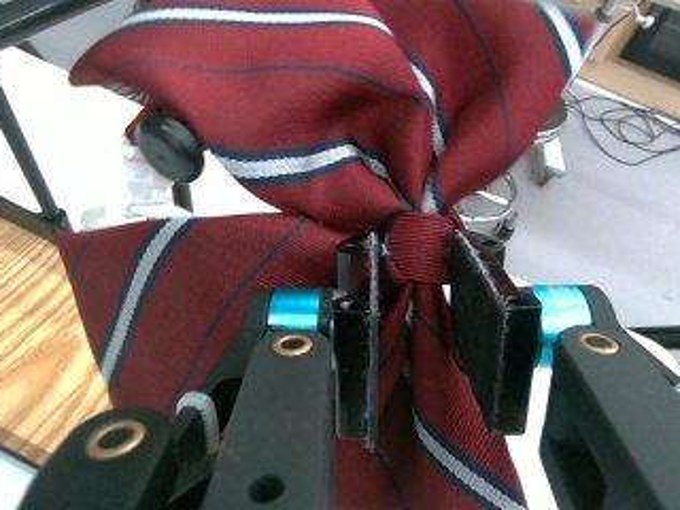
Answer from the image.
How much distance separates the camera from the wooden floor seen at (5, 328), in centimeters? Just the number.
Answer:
23.6
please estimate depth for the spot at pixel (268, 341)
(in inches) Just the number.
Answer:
2.7
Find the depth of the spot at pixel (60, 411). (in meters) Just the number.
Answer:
0.217
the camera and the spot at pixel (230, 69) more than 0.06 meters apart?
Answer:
Yes
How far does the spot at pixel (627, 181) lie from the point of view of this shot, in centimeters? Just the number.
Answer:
165.3
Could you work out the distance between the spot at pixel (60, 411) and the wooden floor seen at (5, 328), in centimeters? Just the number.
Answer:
5.5
